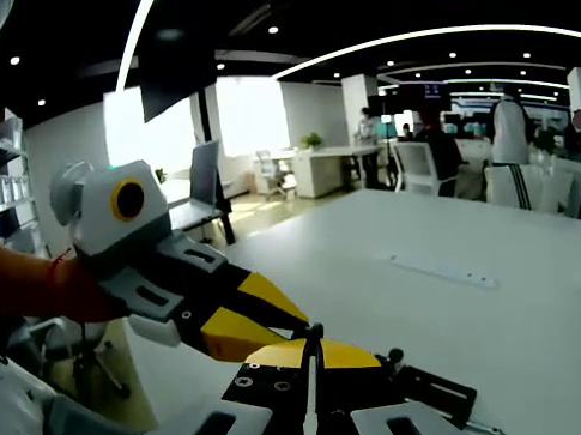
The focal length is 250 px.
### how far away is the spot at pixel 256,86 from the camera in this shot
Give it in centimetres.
about 485.1 centimetres

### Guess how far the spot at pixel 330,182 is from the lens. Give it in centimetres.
about 440.1 centimetres

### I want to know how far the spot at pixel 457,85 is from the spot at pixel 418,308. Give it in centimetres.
about 689.2 centimetres

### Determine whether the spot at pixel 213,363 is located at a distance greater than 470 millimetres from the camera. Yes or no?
no

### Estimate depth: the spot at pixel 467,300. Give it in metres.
about 0.377 metres

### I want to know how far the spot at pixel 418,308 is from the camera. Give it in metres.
about 0.398 metres

